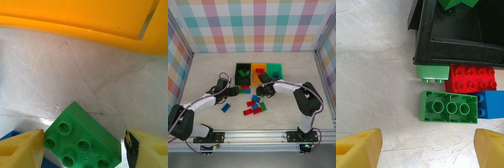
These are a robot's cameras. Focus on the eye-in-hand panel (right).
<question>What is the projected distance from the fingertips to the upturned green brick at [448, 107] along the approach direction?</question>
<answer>The upturned green brick at [448, 107] is 2.4 inches ahead.</answer>
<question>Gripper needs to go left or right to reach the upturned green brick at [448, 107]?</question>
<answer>From what I can see, right.</answer>
